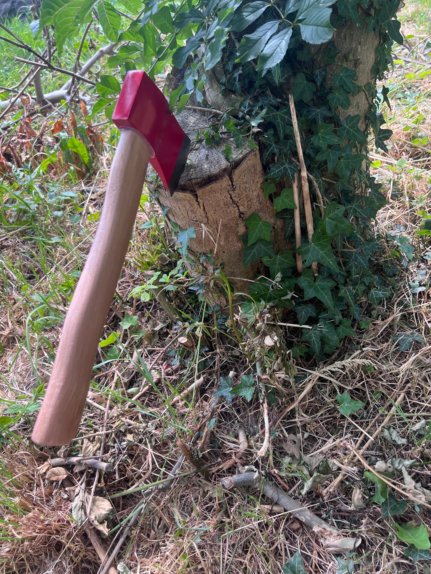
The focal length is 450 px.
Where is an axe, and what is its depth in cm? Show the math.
Position in the image: (109, 248)
Endpoints: (49, 443), (155, 84)
Apparent size = sqrt((155 - 49)^2 + (443 - 84)^2) = 374 px
Physical size: about 37.1 cm
Distance from the camera = focal length * physical size / apparent size = 450 * 37.1 / 374 = 44.6 cm
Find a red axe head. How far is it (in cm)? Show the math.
Position in the image: (153, 126)
Endpoints: (127, 73), (178, 180)
Apparent size = sqrt((178 - 127)^2 + (180 - 73)^2) = 119 px
Physical size: about 13.0 cm
Distance from the camera = focal length * physical size / apparent size = 450 * 13.0 / 119 = 49.2 cm
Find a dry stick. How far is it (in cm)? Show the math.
Position in the image: (303, 180)
Endpoints: (291, 93), (315, 274)
Apparent size = sqrt((315 - 291)^2 + (274 - 93)^2) = 183 px
Physical size: about 23.7 cm
Distance from the camera = focal length * physical size / apparent size = 450 * 23.7 / 183 = 58.3 cm
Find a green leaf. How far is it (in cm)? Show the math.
Position in the image: (274, 50)
Endpoints: (260, 69), (290, 28)
Apparent size = sqrt((290 - 260)^2 + (69 - 28)^2) = 51 px
Physical size: about 5.2 cm
Distance from the camera = focal length * physical size / apparent size = 450 * 5.2 / 51 = 45.9 cm
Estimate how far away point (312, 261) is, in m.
0.583
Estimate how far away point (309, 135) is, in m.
0.577
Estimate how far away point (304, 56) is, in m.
0.512
